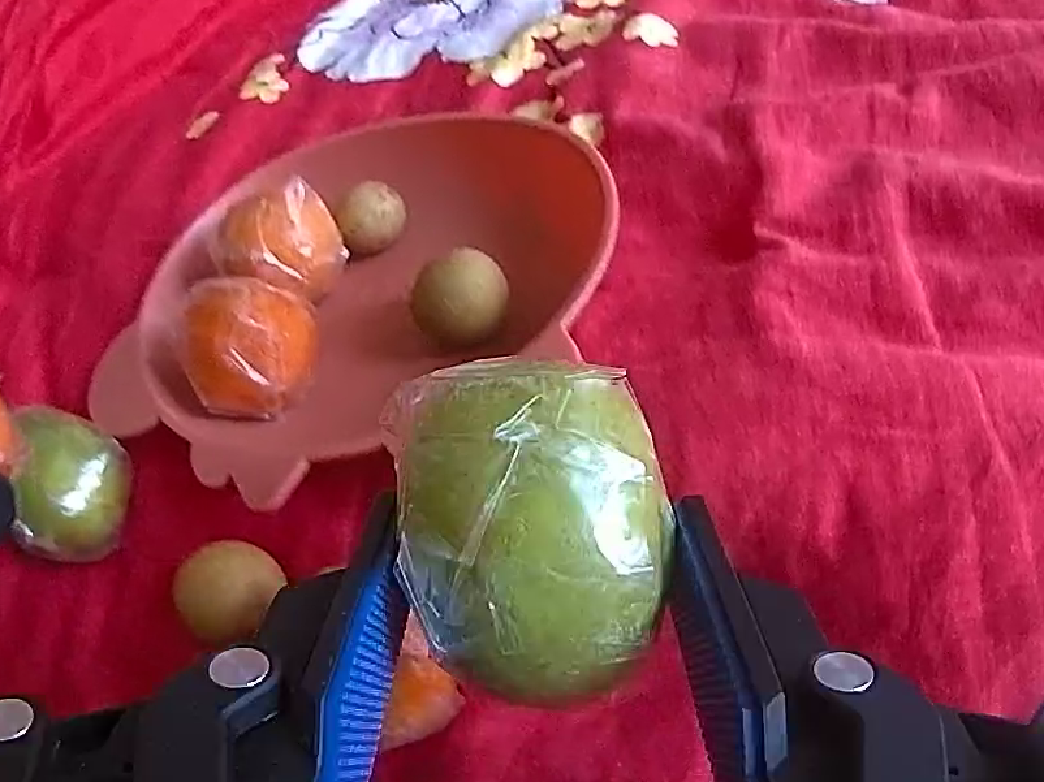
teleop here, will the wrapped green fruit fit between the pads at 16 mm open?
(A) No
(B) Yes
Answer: (A)
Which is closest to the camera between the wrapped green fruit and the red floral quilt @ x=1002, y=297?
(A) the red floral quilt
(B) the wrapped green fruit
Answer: (B)
